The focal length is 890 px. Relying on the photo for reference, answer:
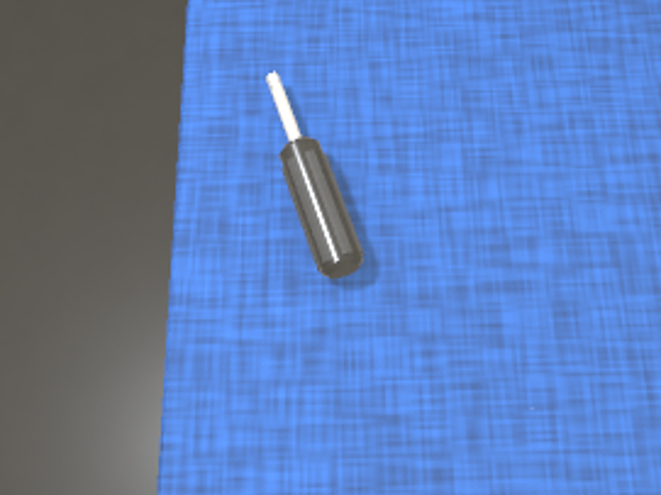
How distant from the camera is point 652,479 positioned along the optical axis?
0.404m

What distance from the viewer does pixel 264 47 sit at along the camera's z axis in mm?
482

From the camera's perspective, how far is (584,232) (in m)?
0.442

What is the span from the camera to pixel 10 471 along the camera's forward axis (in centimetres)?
126.5
